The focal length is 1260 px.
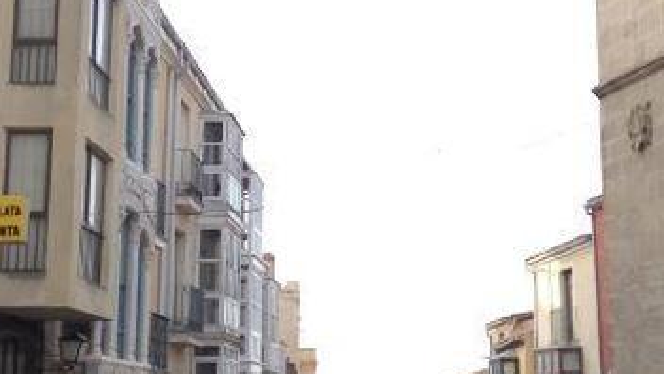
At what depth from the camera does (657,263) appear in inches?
584

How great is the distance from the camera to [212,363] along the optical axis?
28294 millimetres

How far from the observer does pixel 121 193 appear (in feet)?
62.3

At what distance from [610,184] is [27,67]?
7.38 metres

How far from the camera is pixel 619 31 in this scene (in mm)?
15807

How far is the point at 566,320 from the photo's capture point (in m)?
31.7

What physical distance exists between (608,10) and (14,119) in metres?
7.56

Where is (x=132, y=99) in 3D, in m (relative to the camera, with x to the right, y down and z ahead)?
(-3.38, -1.50, 21.62)

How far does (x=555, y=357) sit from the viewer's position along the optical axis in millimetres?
30766

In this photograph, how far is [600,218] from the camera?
1080 inches

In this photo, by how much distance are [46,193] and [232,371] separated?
15.5 meters

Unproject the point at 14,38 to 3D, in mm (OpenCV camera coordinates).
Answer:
(-3816, -1788, 15334)

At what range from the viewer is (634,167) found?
15.4 meters

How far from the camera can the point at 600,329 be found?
2902cm

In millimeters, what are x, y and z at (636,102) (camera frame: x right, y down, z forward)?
(3773, -1038, 15325)

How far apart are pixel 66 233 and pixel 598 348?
17739 millimetres

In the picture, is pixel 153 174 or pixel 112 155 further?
pixel 153 174

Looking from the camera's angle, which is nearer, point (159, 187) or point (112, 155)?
point (112, 155)

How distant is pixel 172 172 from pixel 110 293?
348 inches

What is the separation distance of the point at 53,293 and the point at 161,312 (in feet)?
35.0
